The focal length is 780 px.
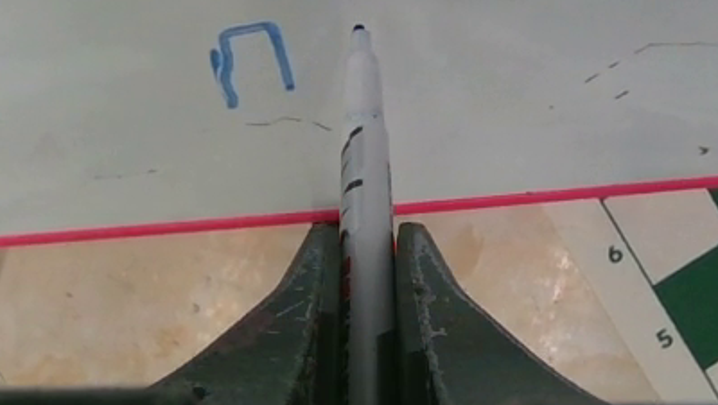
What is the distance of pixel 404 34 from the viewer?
8.26 inches

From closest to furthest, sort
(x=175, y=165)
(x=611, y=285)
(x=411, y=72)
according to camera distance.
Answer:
(x=411, y=72) → (x=175, y=165) → (x=611, y=285)

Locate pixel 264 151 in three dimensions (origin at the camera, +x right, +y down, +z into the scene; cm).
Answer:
(-2.9, -1.6, 24.2)

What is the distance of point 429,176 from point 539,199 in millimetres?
44

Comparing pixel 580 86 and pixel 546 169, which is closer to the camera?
pixel 580 86

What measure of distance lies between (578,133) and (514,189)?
32mm

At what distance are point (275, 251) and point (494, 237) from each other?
0.269 ft

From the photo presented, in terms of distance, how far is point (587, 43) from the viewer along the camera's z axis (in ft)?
0.71

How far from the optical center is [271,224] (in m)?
0.28

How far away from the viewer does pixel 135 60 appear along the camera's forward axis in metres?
0.21

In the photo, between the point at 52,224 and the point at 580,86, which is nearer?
the point at 580,86

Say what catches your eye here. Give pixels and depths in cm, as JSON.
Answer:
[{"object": "grey marker", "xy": [361, 128], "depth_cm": 15.6}]

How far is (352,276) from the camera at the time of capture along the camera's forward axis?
0.11m

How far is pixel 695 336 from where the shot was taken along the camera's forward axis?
0.953 feet

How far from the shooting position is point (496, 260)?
292 millimetres

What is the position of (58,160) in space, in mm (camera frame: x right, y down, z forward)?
(-91, -13, 239)

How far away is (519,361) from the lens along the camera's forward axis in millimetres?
82
